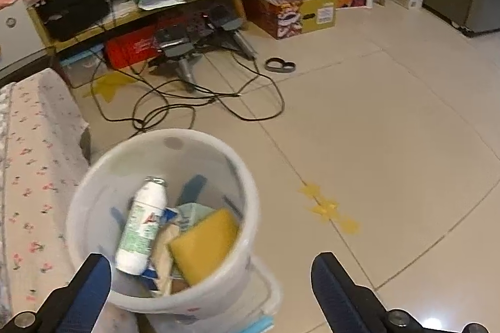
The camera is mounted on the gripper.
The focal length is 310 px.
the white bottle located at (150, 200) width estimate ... 3.7 cm
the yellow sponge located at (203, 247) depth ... 31.9 cm
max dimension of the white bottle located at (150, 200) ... 11.7 cm
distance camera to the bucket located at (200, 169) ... 35.7 cm
